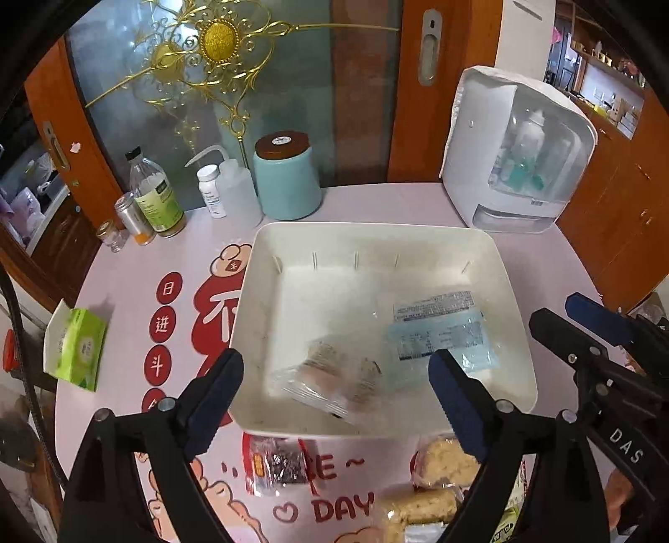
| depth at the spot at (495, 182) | 32.8 cm. |
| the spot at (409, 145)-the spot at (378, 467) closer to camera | The spot at (378, 467). |
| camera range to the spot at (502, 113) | 23.4 cm. |
